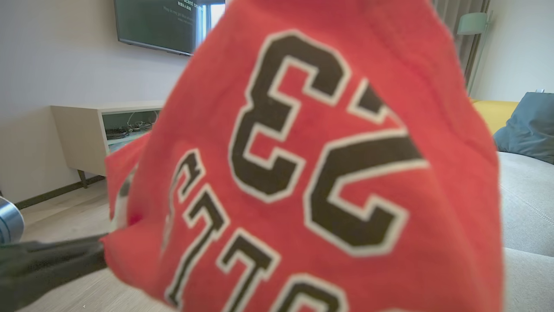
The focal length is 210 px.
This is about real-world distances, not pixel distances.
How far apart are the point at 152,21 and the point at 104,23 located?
0.32 metres

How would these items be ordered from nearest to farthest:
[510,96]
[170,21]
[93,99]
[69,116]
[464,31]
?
1. [69,116]
2. [93,99]
3. [170,21]
4. [510,96]
5. [464,31]

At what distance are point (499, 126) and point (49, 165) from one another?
9.786ft

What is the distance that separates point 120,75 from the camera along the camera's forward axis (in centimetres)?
144.3

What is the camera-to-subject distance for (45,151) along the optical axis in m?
1.13

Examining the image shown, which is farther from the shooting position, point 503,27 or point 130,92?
point 503,27

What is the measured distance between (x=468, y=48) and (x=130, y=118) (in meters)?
3.92

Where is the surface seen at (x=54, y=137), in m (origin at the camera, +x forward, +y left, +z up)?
(1.163, 1.243, 0.108)

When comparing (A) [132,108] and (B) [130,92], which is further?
(B) [130,92]

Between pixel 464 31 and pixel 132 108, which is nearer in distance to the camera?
pixel 132 108

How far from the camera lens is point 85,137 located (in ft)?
3.64

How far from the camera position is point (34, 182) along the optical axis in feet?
3.62

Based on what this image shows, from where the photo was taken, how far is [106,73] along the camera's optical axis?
1.36 metres

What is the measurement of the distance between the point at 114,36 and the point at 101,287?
4.844ft

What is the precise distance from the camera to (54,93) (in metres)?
1.14

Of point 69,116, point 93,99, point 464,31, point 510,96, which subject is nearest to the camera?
point 69,116

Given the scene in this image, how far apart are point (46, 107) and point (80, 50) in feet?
1.25

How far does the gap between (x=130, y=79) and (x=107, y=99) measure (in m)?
0.22

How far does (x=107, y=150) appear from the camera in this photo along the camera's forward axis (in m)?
1.08

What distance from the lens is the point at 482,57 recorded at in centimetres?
251.7

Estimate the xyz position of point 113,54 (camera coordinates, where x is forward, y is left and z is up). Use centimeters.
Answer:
(138.0, 107.0, 67.0)

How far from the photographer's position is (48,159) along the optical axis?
114.8 cm

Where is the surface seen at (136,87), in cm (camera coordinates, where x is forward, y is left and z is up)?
(156.0, 102.4, 50.6)
